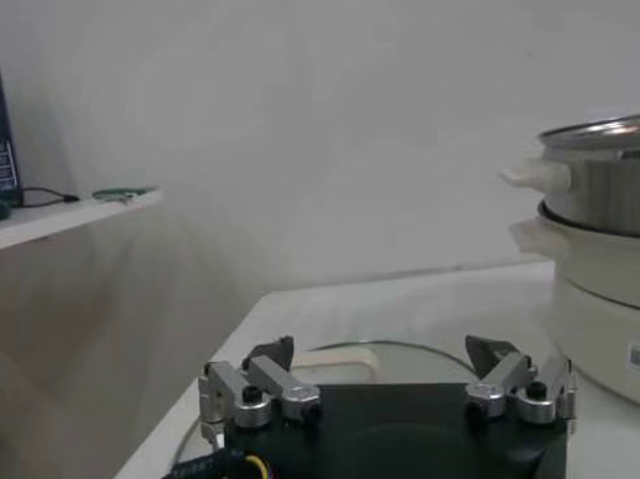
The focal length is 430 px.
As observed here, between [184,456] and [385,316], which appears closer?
[184,456]

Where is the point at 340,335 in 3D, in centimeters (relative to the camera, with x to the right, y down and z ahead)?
(2.8, 12.5, 56.0)

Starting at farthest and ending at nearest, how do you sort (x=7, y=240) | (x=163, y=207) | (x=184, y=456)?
(x=163, y=207)
(x=7, y=240)
(x=184, y=456)

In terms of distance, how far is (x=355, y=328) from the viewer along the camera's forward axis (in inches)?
22.43

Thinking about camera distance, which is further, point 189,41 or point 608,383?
point 189,41

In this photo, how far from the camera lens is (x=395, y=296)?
65.4 centimetres

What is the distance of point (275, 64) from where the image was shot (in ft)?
2.269

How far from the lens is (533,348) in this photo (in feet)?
1.445

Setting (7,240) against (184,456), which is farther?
(7,240)

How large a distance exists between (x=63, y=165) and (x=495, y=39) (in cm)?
76.7

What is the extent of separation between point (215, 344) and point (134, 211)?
0.288 metres

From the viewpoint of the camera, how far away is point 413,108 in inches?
26.11

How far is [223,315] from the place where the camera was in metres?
0.824

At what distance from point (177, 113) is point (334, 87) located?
0.886 ft

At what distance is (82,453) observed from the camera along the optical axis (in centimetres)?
98.1

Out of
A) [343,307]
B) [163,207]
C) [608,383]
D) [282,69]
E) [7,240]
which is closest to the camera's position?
[608,383]

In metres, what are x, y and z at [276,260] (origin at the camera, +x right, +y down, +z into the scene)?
(-0.075, 0.038, 0.774)

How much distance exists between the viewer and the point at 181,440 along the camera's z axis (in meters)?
0.410

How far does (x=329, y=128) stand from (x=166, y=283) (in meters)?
0.422

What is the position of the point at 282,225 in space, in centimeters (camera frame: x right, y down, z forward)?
(-6.4, -2.4, 75.6)

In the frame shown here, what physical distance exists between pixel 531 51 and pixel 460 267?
0.350 m

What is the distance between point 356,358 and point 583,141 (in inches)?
9.78

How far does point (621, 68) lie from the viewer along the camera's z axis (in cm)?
58.7
